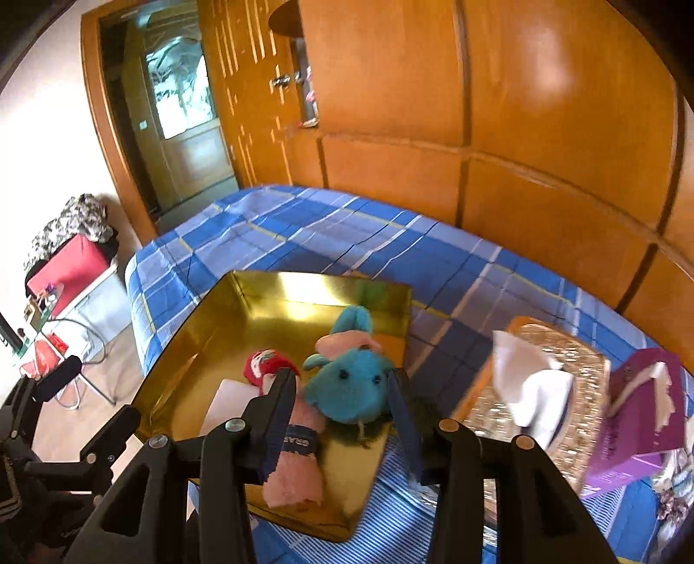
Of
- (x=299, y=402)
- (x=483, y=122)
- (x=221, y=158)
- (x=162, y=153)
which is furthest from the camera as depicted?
(x=221, y=158)

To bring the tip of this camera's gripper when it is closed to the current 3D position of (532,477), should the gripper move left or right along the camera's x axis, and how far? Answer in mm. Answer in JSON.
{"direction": "right", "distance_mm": 53}

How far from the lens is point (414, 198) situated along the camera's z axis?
0.522m

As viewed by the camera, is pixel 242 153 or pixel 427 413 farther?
pixel 242 153

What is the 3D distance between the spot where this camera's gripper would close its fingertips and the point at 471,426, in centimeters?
9.1

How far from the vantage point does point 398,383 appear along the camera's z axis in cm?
10.5

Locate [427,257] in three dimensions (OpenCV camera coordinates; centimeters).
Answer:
(14.2, -7.5, 41.5)

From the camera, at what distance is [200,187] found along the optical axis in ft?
9.539

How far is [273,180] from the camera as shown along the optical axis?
148.7cm

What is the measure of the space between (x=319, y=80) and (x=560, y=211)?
57.8cm

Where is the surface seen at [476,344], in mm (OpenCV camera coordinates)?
(164, 49, 290)

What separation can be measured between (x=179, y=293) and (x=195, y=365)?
0.190m

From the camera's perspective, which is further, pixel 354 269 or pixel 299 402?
pixel 354 269

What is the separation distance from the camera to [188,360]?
0.319m

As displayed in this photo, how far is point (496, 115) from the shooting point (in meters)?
0.292

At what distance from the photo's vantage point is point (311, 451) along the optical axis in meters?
0.201

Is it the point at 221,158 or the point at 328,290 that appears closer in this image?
the point at 328,290

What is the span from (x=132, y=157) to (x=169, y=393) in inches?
129.72

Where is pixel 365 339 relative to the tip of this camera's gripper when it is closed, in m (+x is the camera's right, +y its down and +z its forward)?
(0.025, 0.002, 0.159)

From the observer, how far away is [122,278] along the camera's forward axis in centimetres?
109.5

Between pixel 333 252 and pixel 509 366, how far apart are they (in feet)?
1.197

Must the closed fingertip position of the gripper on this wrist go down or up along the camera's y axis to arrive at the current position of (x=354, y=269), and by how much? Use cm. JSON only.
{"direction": "up", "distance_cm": 8.9}

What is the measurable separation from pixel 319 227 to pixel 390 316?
0.277 meters

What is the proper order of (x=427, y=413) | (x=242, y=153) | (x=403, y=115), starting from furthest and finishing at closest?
(x=242, y=153) → (x=403, y=115) → (x=427, y=413)

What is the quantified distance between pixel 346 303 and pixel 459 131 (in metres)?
0.357

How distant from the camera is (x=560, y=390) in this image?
10.3cm

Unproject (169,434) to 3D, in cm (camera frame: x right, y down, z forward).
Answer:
(-21.1, 16.1, 25.0)
